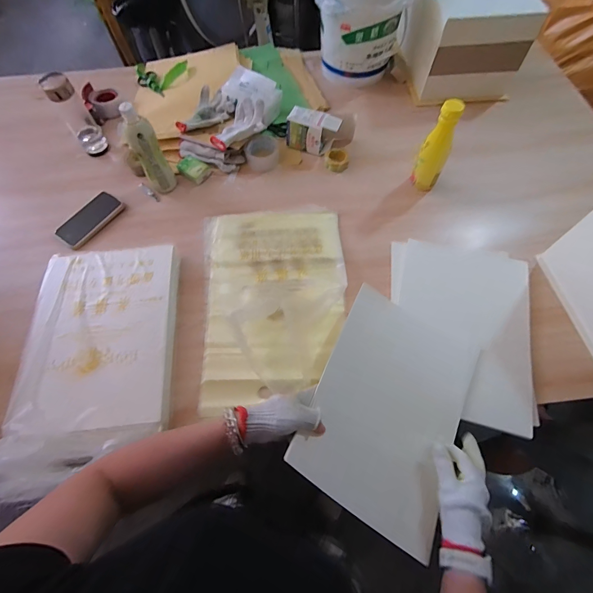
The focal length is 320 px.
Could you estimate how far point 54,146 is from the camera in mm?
950

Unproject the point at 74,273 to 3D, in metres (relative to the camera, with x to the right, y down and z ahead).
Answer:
(-0.477, -0.049, 0.697)

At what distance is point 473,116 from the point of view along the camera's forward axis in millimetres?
940

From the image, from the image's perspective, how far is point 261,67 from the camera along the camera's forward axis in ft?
3.326

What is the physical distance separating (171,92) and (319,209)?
62.6cm

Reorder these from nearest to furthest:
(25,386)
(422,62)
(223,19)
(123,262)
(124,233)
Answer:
(25,386), (123,262), (124,233), (422,62), (223,19)

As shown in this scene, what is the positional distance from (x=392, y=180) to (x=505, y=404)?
56.4 centimetres

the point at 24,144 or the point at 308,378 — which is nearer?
the point at 308,378

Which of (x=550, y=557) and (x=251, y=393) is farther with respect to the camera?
(x=550, y=557)

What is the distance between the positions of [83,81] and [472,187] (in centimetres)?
111.9

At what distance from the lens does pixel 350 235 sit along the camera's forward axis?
76.6 cm

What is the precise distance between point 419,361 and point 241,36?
46.57 inches

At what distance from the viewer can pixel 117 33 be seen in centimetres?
194.8

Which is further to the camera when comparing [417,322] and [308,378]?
[417,322]

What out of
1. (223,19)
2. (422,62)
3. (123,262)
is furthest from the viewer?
(223,19)

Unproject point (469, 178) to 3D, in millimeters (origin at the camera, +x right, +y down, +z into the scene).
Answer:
(439, -300, 827)

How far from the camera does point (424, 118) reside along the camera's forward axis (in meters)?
0.928

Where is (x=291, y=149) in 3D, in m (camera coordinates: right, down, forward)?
(-0.014, -0.399, 0.881)

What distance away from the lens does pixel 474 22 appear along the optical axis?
2.619ft

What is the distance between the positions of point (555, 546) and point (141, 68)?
208.6 centimetres

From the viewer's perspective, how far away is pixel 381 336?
2.190 ft

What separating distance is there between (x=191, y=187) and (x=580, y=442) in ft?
4.797

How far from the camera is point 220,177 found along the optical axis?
0.850 metres
